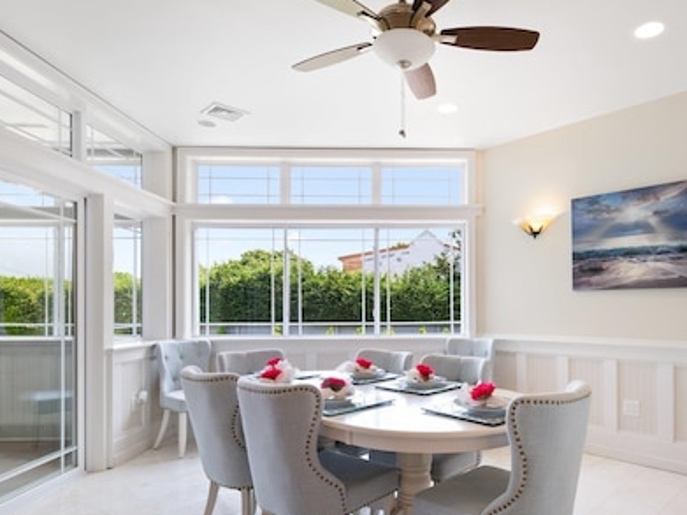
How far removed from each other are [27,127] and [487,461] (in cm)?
407

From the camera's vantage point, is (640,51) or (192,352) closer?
(640,51)

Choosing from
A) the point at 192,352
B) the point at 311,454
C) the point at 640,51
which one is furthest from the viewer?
the point at 192,352

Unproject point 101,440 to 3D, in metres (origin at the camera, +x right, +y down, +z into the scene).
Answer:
(-1.81, 1.42, 3.89)

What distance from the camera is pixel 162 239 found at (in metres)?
4.96

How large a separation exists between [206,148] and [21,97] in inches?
67.1

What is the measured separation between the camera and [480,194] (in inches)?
186

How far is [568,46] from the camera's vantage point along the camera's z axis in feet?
9.21

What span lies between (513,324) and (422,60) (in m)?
2.91

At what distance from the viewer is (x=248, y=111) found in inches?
163

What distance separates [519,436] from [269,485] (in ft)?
3.59

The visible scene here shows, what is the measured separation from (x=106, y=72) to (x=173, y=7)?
106 centimetres

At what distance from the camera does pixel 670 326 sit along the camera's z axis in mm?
3232

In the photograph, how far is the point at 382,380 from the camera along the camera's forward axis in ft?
9.81

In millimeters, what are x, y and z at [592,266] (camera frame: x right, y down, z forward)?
(2116, 71, 3712)

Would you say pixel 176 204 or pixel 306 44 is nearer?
pixel 306 44

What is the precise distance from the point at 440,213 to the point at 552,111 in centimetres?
144

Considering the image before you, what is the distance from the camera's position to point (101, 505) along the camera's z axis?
10.5ft

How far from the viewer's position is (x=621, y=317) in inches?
139

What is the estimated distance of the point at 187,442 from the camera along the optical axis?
456 centimetres

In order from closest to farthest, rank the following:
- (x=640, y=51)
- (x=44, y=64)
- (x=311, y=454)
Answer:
1. (x=311, y=454)
2. (x=640, y=51)
3. (x=44, y=64)

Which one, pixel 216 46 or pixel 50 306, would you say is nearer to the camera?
pixel 216 46

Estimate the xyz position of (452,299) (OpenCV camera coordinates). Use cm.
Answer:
(116, 45, 483)
